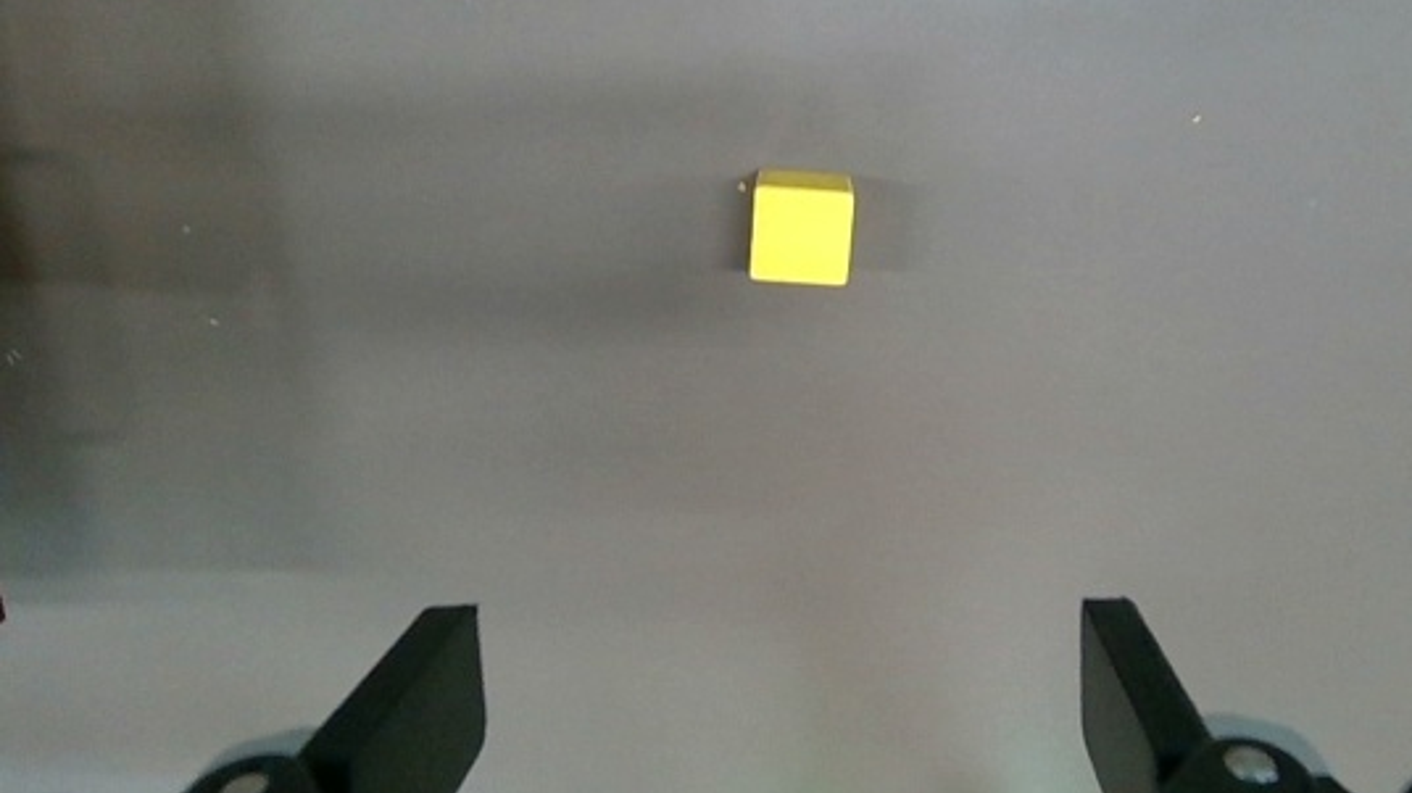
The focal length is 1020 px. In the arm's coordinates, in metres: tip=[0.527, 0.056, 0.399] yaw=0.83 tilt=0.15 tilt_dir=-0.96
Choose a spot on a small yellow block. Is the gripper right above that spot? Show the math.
Small yellow block: pixel (804, 206)
Where the gripper would land: (844, 183)
Error right in the picture ≈ -0.019 m
Error up in the picture ≈ -0.009 m
Picture right, in the arm's axes = (cos(yaw), sin(yaw)) = (cos(0.83), sin(0.83)) = (0.675, 0.738)
Picture up, in the arm's axes = (-sin(yaw), cos(yaw)) = (-0.738, 0.675)
Move = error right · picture right + error up · picture up = -0.019 · (0.675, 0.738) + (-0.009) · (-0.738, 0.675) = (-0.006, -0.020) m
Target = tip + move = (0.527, 0.056) + (-0.006, -0.020) = (0.521, 0.036) m
Length of the move = √((-0.006)² + (-0.020)²) = 0.021 m
Lined up (within 0.02 m)? 0.021 ≥ 0.02, so no
